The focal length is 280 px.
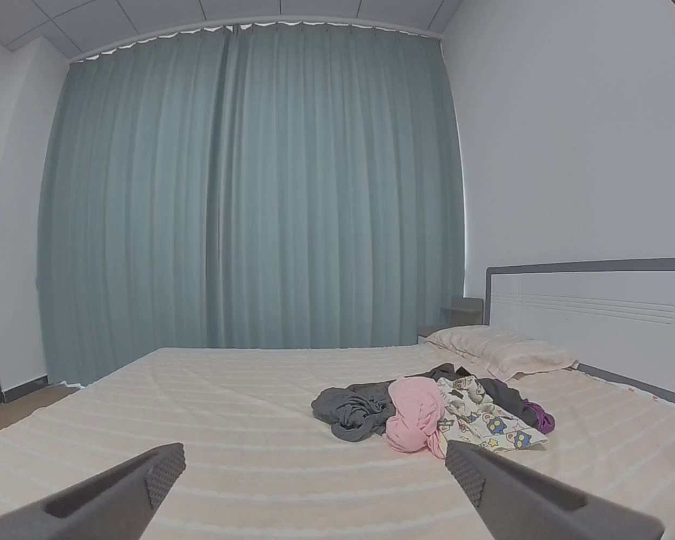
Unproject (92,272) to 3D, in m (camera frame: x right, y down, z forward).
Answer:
(-1.801, -0.041, 1.613)

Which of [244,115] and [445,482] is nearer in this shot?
[445,482]

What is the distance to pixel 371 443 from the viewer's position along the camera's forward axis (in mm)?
537

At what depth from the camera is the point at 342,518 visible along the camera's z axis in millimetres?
318

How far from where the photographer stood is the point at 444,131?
2.00 m

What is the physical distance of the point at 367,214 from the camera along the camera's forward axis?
6.172 feet

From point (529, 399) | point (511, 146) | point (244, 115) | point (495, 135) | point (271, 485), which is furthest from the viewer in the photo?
point (244, 115)

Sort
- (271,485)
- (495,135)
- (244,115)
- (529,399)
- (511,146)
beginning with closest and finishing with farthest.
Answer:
(271,485) < (529,399) < (511,146) < (495,135) < (244,115)

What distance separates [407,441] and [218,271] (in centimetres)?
157.6

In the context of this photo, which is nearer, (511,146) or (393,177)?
(511,146)

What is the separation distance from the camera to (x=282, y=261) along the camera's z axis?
1791 mm

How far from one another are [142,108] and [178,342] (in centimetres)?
180.7

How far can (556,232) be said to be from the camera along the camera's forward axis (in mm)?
1159

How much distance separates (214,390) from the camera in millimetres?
803

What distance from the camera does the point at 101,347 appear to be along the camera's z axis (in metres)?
1.59

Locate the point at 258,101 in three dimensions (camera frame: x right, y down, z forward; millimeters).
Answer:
(-539, -1221, 1821)

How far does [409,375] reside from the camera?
1018 mm

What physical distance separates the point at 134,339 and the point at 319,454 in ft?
5.96

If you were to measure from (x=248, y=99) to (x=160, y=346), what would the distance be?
1.86 metres

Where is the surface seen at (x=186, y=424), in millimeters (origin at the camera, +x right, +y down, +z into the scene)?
(-380, 381, 571)

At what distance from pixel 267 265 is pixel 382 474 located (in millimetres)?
1508

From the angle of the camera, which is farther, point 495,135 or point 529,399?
point 495,135

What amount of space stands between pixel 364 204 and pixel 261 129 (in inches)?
34.98
